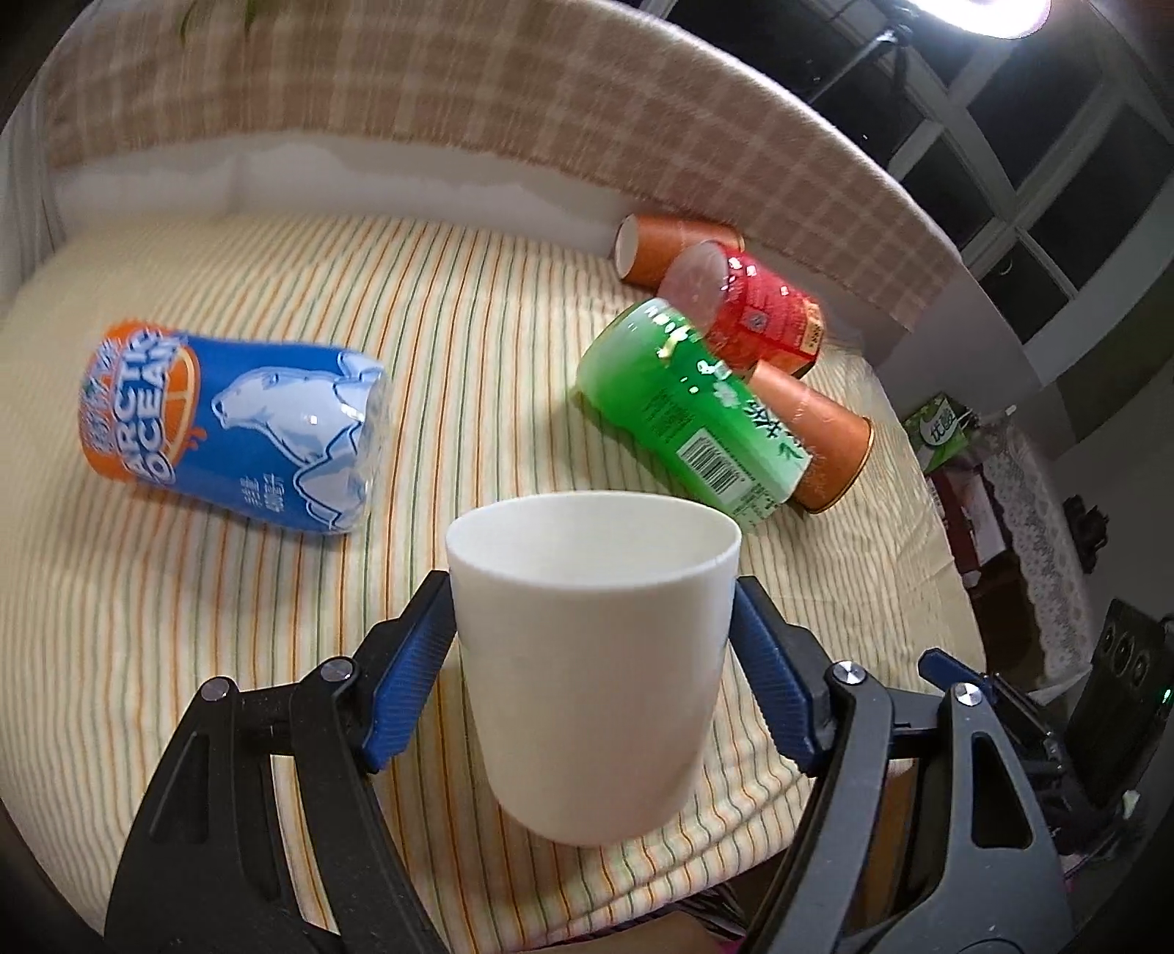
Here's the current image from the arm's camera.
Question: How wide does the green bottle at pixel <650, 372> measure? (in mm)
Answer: 55 millimetres

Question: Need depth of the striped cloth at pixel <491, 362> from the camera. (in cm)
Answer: 23.4 centimetres

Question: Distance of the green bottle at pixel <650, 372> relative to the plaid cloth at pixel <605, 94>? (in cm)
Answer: 20.0 centimetres

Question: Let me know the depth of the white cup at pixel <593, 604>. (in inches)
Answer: 3.1 inches

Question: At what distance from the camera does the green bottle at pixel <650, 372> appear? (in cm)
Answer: 20.1 centimetres

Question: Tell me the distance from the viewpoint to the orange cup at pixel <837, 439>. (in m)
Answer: 0.232 metres

